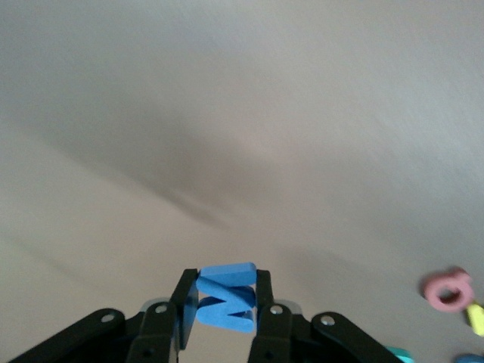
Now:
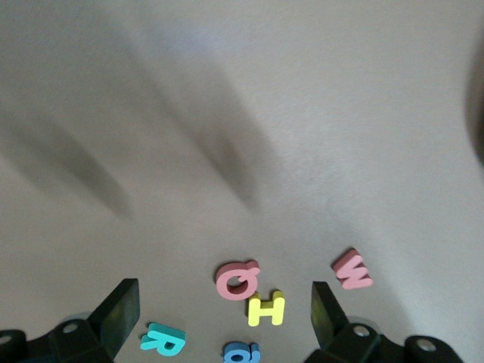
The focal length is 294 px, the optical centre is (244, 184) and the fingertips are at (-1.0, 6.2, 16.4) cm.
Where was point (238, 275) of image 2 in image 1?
[448, 285]
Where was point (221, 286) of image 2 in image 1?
[432, 298]
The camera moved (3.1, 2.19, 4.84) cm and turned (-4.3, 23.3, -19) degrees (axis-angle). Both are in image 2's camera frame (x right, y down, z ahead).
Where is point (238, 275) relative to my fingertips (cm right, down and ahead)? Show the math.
In image 1: (448, 285)
Lens distortion: small
With the camera's turn undone = (448, 285) rotated by (4.3, -23.3, 19) degrees = (271, 281)
Shift in x = 271 - 238 = 33 px
Pixels from centre = 271 - 244 = 27 px
Depth = (focal length * move right - pixels from centre * move ahead) / shift = (294 * 3.1 - 27 * 4.84) / 33 = (911.4 - 130.68) / 33 = 780.72 / 33 = 23.7 cm
Right of the camera = (x - centre x) * depth / focal length = (238 - 244) * 23.7 / 294 = -0.5 cm
Down from the camera = (y - centre y) * depth / focal length = (275 - 184) * 23.7 / 294 = 7.3 cm
Offset = (right, down, depth) - fingertips = (-0.5, 7.3, 23.7) - (-1.0, 6.2, 16.4) = (0.5, 1.1, 7.3) cm
Would the fingertips close on that exact spot? no
